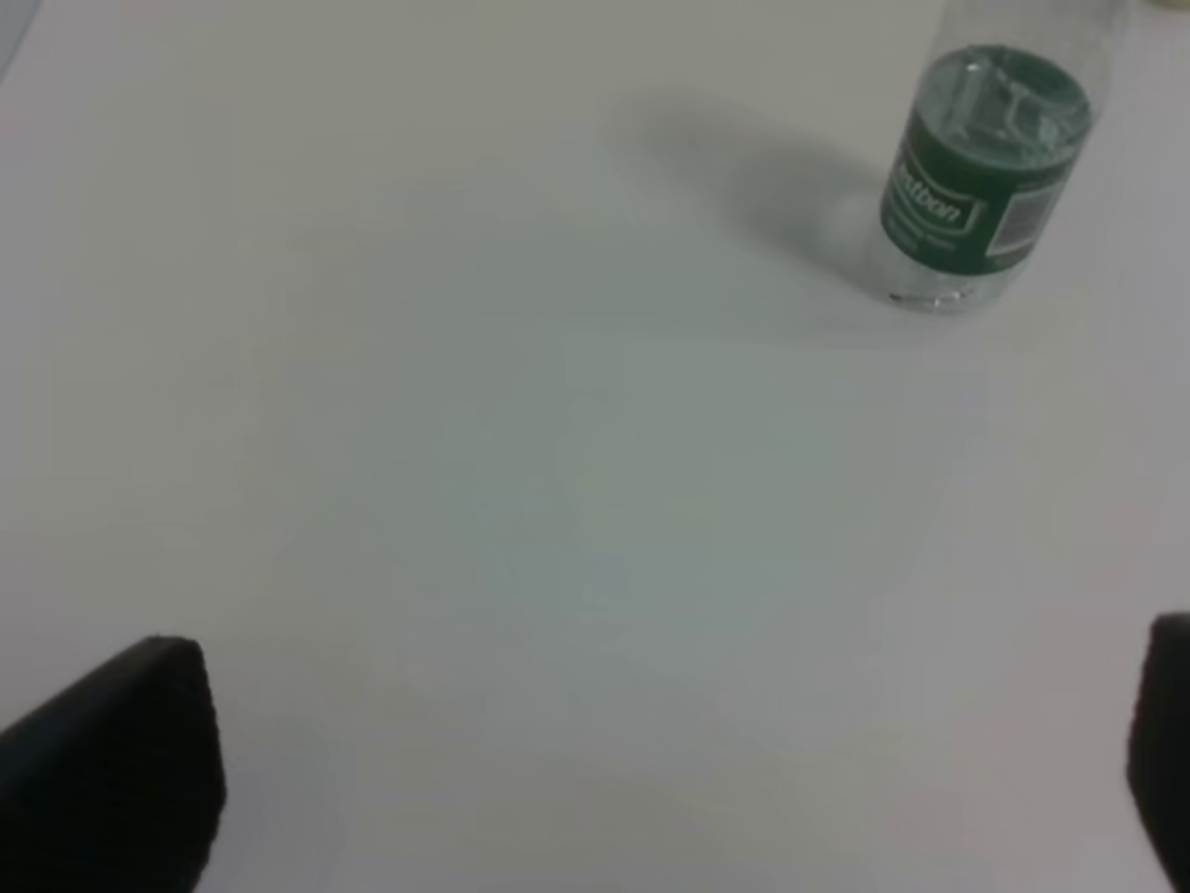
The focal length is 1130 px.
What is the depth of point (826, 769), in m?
0.31
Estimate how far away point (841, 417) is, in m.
0.39
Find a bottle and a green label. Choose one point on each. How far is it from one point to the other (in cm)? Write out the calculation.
Bottle: pixel (1018, 73), depth: about 34.0 cm
Green label: pixel (969, 214), depth: about 37.3 cm
Gap in the image plane: about 3.5 cm
Depth gap = 37.3 - 34.0 = 3.3 cm
Distance = sqrt(gap in the image plane^2 + depth gap^2) = sqrt(3.5^2 + 3.3^2) = 4.8 cm
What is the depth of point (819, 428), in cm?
39.0
